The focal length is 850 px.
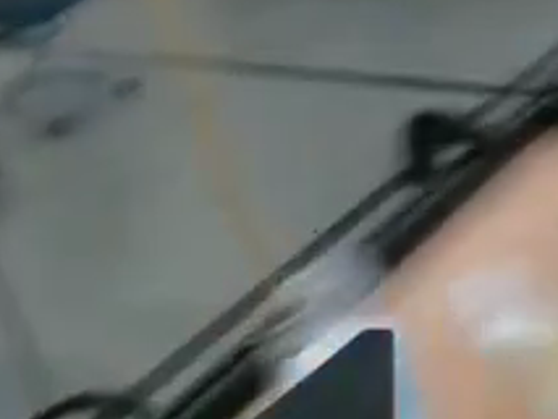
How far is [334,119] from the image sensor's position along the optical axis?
2.906m

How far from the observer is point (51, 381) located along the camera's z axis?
2017 mm

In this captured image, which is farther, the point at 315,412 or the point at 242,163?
the point at 242,163

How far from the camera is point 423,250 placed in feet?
1.651

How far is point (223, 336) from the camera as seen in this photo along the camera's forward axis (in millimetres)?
1982

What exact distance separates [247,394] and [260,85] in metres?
2.998

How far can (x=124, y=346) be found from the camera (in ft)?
6.750

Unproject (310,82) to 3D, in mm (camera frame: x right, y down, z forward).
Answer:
(131, -484, 3257)

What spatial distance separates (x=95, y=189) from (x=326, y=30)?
1.379m

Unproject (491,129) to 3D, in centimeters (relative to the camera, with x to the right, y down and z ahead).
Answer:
(14.8, -5.5, 57.3)

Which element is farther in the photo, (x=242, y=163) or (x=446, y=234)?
(x=242, y=163)

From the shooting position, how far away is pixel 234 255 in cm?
230.0

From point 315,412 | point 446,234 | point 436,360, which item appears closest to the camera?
point 315,412

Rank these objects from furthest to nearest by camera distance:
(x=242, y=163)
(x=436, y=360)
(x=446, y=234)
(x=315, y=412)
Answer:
(x=242, y=163)
(x=446, y=234)
(x=436, y=360)
(x=315, y=412)

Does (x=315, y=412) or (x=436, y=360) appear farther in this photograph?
(x=436, y=360)

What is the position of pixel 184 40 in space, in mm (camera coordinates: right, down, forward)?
(-425, -796, 4112)

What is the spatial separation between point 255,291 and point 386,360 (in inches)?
79.92

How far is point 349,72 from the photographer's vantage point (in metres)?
3.266

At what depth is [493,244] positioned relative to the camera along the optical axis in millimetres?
489

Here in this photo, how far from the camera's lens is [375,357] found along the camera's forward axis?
94 millimetres

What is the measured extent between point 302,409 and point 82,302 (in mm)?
2276

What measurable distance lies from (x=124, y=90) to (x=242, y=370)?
134.38 inches

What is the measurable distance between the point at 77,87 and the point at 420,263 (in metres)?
3.577
